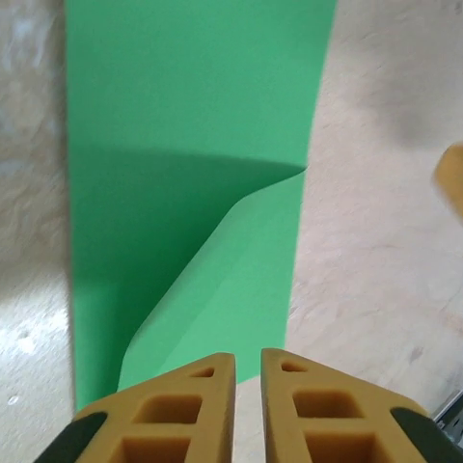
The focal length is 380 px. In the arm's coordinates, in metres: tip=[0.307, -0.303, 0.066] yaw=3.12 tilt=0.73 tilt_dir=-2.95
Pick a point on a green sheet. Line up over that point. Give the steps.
Green sheet: at (193, 94)
Where the gripper would land: (150, 294)
Error right in the picture ≈ 0.019 m
Error up in the picture ≈ 0.065 m
Picture right, in the arm's axes = (cos(yaw), sin(yaw)) = (cos(3.12), sin(3.12)) = (-1.000, 0.022)
Picture up, in the arm's axes = (-sin(yaw), cos(yaw)) = (-0.022, -1.000)
Move = error right × picture right + error up × picture up = 0.019 × (-1.000, 0.022) + 0.065 × (-0.022, -1.000) = (-0.020, -0.065) m
New position = tip + move = (0.307, -0.303) + (-0.020, -0.065) = (0.287, -0.368) m
Length of the move = √((-0.020)² + (-0.065)²) = 0.068 m
Lined up already (within 0.02 m)? 0.068 ≥ 0.02, so no
